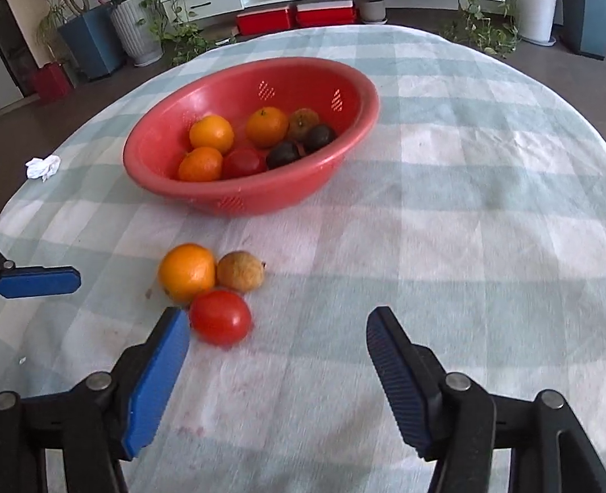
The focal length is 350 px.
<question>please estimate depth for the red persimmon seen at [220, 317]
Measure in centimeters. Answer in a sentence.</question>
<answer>The camera sees the red persimmon seen at [220, 317] at a depth of 17.7 centimeters.</answer>
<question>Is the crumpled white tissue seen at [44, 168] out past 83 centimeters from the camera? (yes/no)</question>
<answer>No</answer>
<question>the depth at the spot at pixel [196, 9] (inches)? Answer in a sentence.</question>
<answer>The estimated depth of the spot at pixel [196, 9] from the camera is 65.6 inches.</answer>
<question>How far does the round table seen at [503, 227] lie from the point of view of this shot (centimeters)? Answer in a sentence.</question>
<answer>From the lens, the round table seen at [503, 227] is about 20.7 centimeters away.</answer>
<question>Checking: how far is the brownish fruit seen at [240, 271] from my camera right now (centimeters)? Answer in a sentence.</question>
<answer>In this image, the depth of the brownish fruit seen at [240, 271] is roughly 19.8 centimeters.</answer>
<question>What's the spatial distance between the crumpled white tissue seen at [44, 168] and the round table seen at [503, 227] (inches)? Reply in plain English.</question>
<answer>Straight-line distance, the crumpled white tissue seen at [44, 168] to the round table seen at [503, 227]: 19.0 inches.</answer>
